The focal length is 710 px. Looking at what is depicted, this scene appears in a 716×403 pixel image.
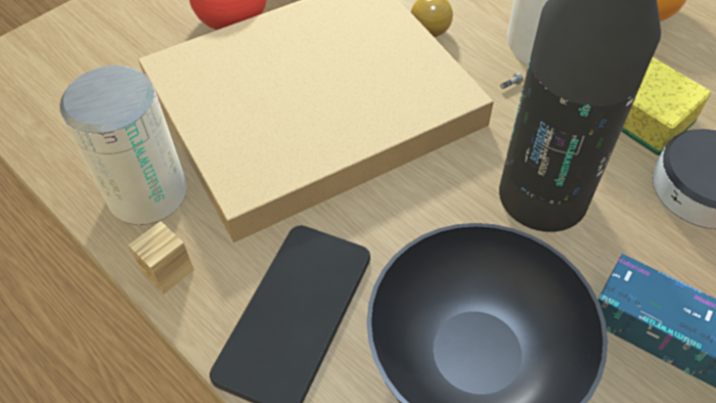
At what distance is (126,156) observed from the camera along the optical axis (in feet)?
1.688

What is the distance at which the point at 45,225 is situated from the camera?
5.637ft

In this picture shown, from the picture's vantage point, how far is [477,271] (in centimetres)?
53.8

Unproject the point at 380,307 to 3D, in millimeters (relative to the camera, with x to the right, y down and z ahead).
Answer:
(16, 75, 500)

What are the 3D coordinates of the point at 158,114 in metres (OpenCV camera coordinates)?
(-0.146, -0.064, 0.523)

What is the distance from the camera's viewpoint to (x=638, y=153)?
2.050ft

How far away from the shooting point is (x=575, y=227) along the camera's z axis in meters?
0.580

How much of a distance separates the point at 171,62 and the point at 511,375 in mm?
405

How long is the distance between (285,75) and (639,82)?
0.312 meters

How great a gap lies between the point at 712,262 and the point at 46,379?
1355 millimetres

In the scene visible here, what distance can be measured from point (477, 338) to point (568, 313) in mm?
68

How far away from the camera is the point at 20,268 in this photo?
1.649 meters

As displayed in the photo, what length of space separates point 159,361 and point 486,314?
113.5cm

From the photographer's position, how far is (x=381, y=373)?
456 millimetres

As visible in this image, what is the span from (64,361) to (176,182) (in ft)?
3.641

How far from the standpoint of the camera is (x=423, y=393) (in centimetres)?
48.8

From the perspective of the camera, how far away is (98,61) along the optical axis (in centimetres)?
70.2

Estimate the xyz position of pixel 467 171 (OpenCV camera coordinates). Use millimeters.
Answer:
(95, -26, 615)
